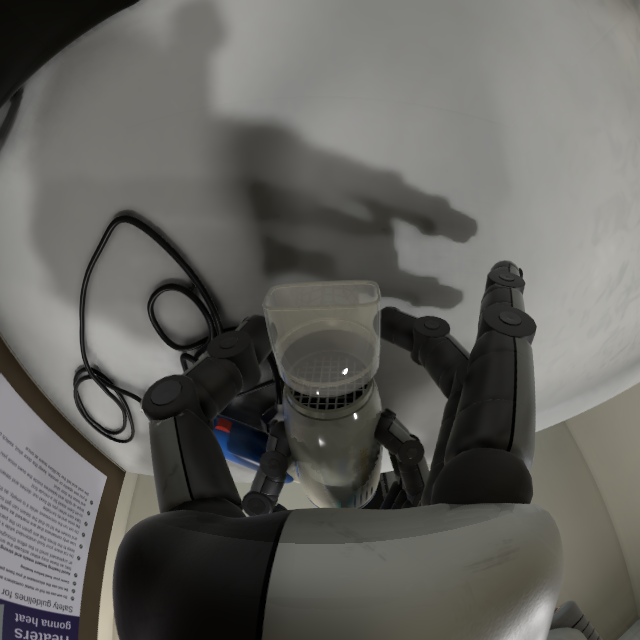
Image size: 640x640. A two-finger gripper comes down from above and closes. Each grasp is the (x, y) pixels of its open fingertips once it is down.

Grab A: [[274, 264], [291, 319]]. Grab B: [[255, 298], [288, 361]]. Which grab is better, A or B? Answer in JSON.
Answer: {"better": "A", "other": "finger_hits_object"}

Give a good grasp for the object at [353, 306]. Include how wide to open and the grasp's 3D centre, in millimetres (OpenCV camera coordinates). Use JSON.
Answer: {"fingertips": [[315, 257], [323, 323]], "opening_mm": 38, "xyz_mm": [0, -13, 137]}

